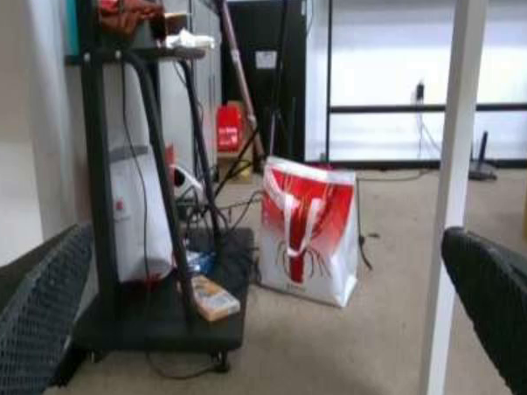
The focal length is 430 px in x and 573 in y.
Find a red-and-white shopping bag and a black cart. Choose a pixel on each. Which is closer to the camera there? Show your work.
Red-and-white shopping bag: at (308, 242), depth ≈ 126.9 cm
Black cart: at (159, 313), depth ≈ 111.0 cm
Depths: 111.0 < 126.9
Closer: black cart
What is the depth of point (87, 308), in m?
1.132
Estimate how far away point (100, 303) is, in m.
1.156
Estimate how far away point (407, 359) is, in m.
1.060
